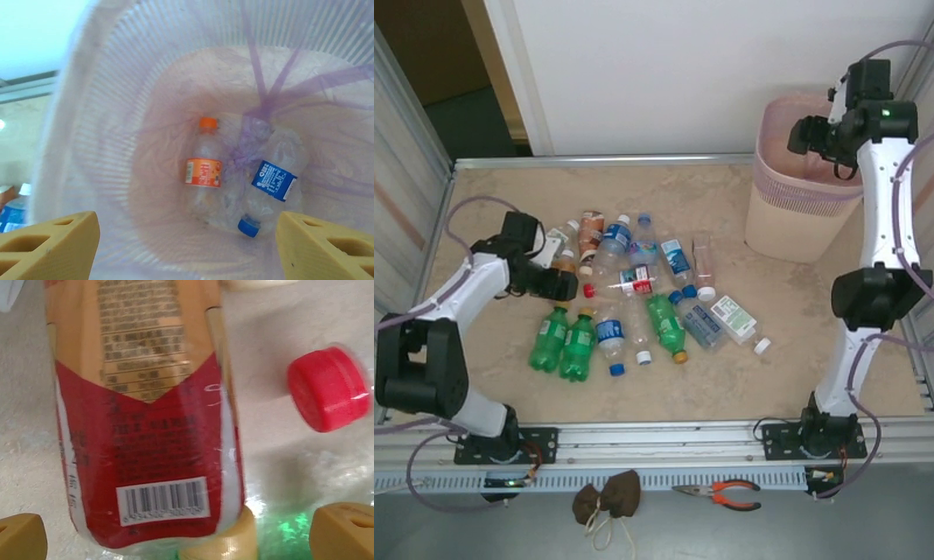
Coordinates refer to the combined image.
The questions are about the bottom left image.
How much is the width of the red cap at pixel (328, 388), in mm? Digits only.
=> 28
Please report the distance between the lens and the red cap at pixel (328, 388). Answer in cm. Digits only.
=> 11.9
